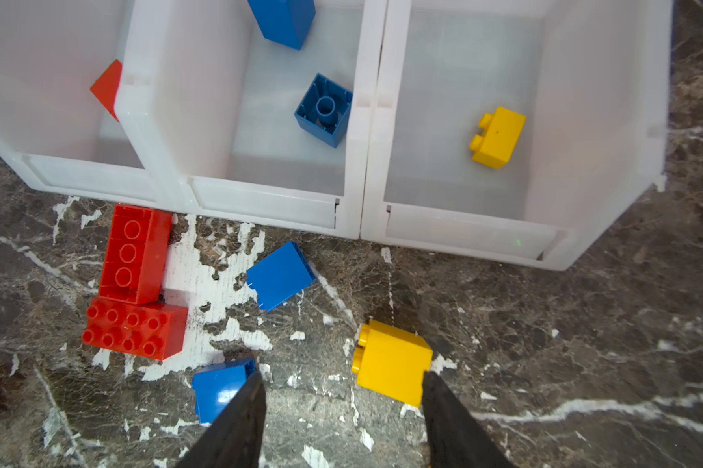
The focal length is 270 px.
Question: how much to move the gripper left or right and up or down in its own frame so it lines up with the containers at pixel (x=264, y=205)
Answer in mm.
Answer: Left: 46 millimeters, up: 30 millimeters.

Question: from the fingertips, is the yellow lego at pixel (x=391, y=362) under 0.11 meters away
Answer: Yep.

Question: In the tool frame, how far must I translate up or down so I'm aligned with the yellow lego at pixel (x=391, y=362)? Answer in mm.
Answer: Down: 46 millimeters.

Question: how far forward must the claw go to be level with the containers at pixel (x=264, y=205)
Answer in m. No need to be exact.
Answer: 0.09 meters.

